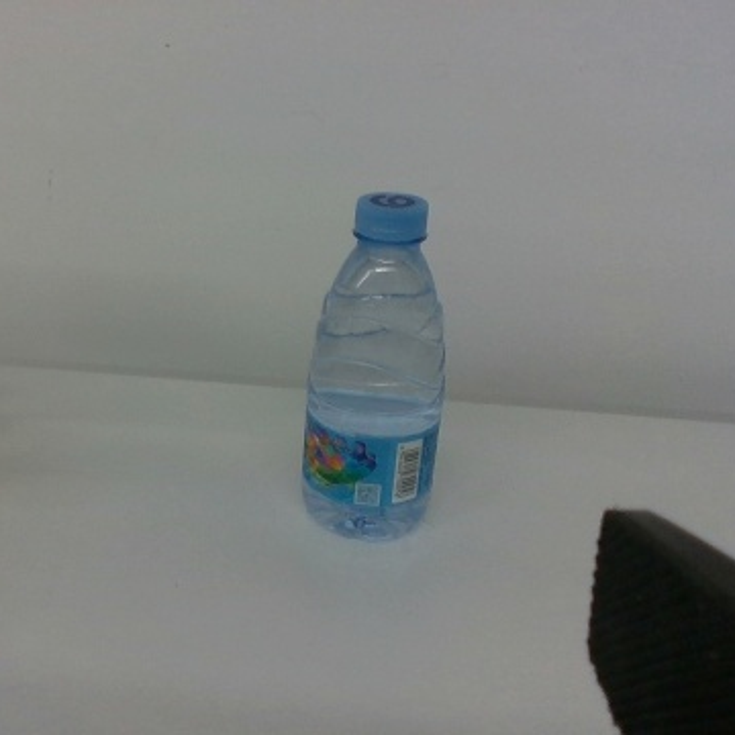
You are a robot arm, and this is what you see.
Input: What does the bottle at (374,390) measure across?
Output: 65 mm or so.
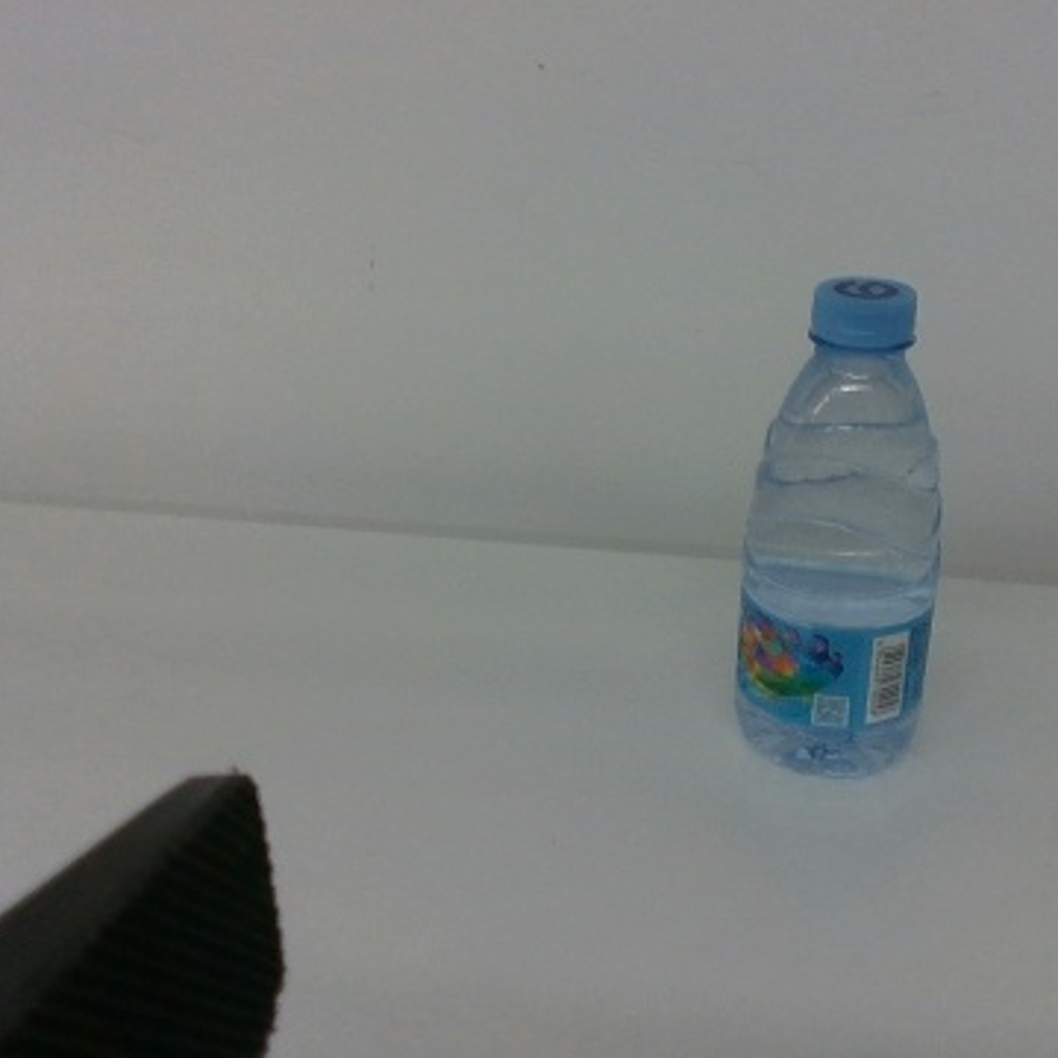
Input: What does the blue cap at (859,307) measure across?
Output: 34 mm or so.
